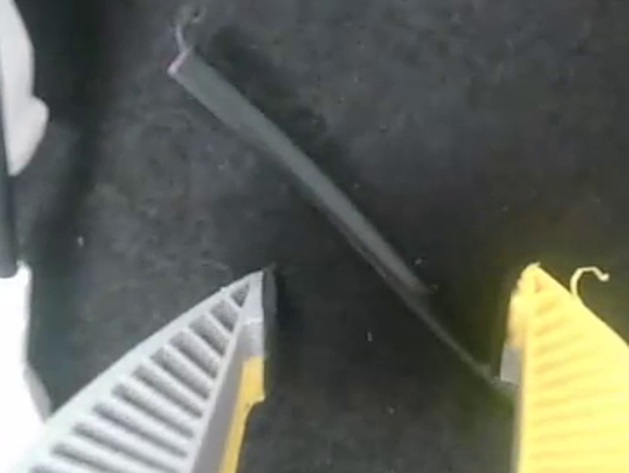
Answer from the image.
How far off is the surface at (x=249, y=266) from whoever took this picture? 0.120m.
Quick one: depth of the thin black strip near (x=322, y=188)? 0.113m.
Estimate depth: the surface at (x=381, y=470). 0.133m.
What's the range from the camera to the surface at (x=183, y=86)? 0.109m.
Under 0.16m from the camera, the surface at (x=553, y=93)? Yep.
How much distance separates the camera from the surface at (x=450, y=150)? 0.113m.
